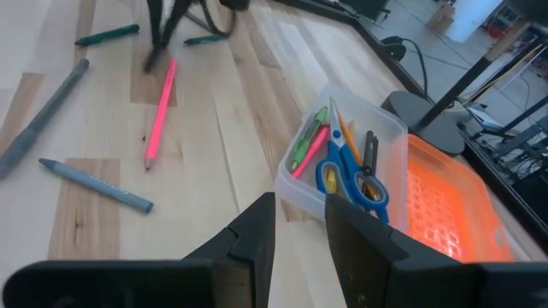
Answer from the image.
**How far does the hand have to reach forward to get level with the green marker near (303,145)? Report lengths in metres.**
0.201

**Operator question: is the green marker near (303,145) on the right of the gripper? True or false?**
True.

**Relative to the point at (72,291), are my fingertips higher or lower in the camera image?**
Higher.

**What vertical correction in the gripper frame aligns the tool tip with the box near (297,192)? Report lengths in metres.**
down: 0.064

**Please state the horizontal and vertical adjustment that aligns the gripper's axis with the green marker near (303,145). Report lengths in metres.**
right: 0.021 and down: 0.043

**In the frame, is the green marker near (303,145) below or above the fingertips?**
Above.

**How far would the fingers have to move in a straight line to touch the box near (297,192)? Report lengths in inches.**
5.7

